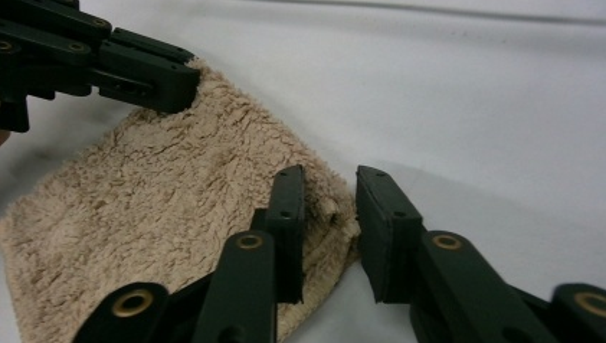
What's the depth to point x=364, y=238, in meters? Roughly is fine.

The depth is 0.08m.

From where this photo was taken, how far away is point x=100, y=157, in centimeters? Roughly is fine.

About 16cm.

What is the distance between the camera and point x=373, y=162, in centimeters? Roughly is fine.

About 12cm from the camera.

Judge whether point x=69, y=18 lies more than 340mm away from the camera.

no

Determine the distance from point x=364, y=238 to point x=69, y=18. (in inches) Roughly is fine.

6in or so.

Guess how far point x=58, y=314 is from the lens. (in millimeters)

Looks like 118mm.

